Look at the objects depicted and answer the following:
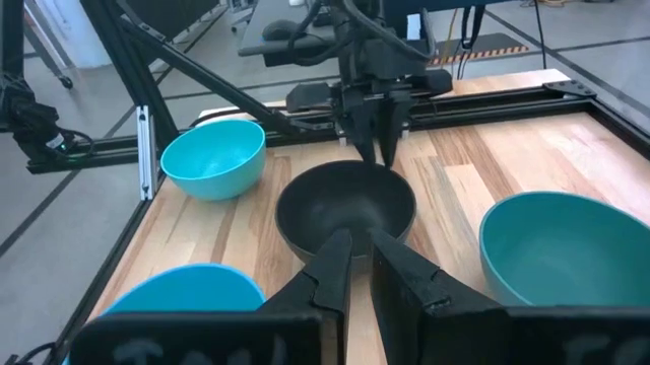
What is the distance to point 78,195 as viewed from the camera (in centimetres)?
197.3

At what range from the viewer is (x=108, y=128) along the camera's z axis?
98.93 inches

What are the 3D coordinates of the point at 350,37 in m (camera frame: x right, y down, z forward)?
(0.026, -0.154, 0.344)

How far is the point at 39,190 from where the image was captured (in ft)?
6.751

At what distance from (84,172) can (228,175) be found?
2.262 metres

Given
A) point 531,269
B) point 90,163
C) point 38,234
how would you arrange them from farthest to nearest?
point 38,234 → point 90,163 → point 531,269

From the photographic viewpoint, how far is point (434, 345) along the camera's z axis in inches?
2.39

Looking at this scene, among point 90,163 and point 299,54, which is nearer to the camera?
point 90,163

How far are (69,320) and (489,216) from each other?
0.463 meters

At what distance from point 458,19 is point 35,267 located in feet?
7.605

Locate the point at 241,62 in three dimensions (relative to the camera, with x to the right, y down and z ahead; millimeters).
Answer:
(-841, -1205, 3251)

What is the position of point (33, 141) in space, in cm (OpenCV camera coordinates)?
(-51.0, -7.4, 56.7)

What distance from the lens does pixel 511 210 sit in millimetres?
333

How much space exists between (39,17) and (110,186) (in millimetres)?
2493

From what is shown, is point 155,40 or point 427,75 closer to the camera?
point 427,75

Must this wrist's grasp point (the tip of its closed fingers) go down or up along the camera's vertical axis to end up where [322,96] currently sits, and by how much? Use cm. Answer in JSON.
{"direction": "up", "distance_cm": 10.6}

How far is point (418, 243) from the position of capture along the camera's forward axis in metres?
0.390

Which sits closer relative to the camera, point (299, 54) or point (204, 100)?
point (299, 54)

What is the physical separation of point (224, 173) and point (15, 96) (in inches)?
16.26

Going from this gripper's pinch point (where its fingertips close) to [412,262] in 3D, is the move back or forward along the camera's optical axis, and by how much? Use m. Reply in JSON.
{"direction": "back", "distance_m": 0.030}

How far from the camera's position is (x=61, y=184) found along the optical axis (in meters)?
2.078

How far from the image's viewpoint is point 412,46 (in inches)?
12.40

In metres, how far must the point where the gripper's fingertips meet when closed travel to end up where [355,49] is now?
0.287

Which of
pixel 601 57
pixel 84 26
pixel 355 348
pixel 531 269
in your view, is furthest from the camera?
pixel 84 26

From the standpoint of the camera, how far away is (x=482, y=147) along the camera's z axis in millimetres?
515

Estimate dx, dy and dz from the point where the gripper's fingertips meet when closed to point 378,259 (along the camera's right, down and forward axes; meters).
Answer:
(0.004, 0.003, -0.016)

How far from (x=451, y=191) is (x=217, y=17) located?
4667 millimetres
